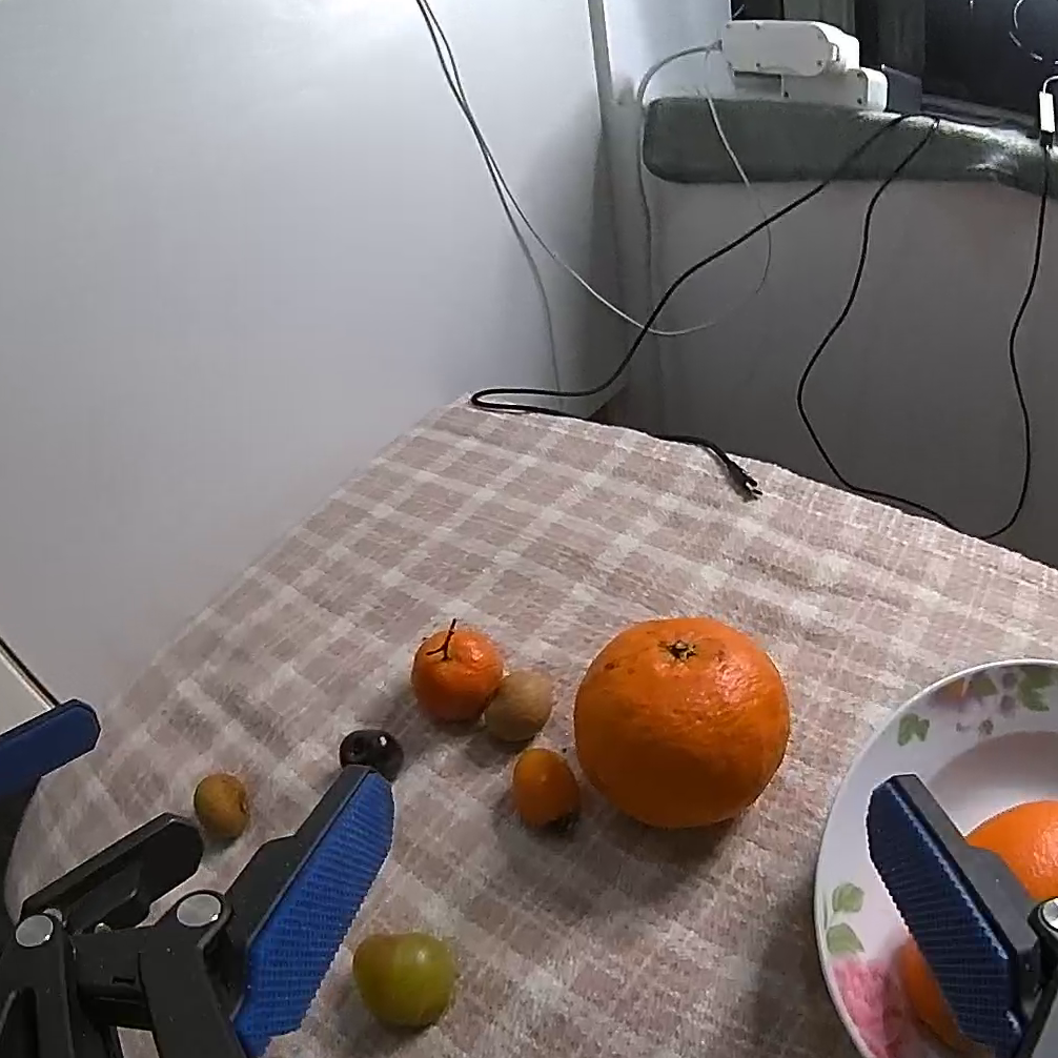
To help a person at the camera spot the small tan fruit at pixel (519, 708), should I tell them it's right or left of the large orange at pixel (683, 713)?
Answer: Left.
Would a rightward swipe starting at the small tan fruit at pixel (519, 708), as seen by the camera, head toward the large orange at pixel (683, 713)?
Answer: Yes.
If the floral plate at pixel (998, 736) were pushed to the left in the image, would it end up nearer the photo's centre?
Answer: Yes.
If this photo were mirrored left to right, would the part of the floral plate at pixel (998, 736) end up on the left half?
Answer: Yes.
